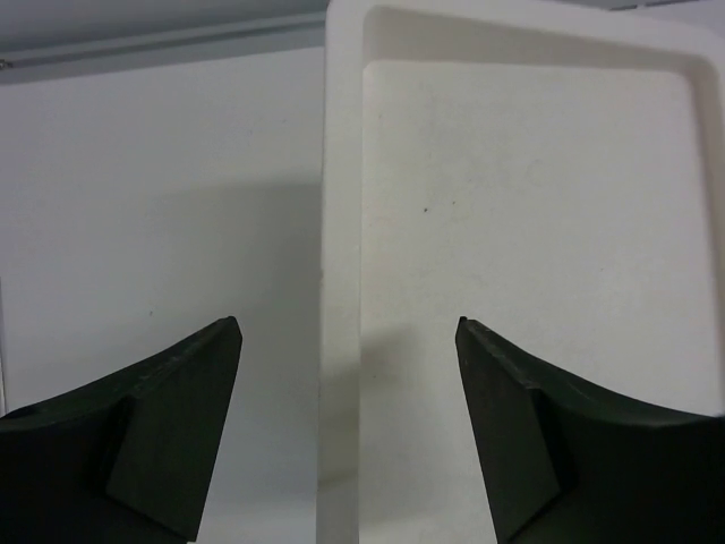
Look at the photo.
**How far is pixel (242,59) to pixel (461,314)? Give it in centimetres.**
My estimate is 39.1 cm.

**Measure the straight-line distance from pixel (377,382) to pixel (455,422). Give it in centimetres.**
I'd say 3.8 cm.

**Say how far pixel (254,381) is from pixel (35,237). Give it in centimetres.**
Best guess: 25.6 cm.

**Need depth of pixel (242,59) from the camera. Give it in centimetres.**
It's 45.5 cm away.

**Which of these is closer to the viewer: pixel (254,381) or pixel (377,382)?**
That's pixel (377,382).

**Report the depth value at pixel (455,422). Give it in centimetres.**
Around 19.1 cm.

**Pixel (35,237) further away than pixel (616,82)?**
yes

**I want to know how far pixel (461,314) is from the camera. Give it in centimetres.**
The camera is 19.6 cm from pixel (461,314).

